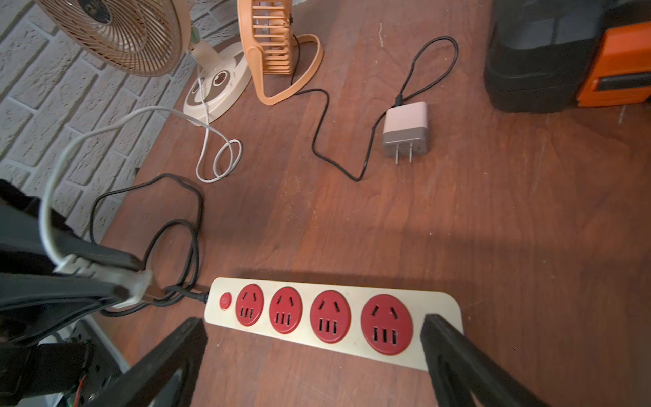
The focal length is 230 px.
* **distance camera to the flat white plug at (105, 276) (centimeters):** 14.9
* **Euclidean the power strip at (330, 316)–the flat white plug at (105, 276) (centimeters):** 15.7
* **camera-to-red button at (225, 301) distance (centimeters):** 24.0
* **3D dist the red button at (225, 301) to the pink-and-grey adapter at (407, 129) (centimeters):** 24.4
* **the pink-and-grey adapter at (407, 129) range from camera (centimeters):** 21.7
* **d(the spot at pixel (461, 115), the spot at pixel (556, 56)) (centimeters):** 7.6
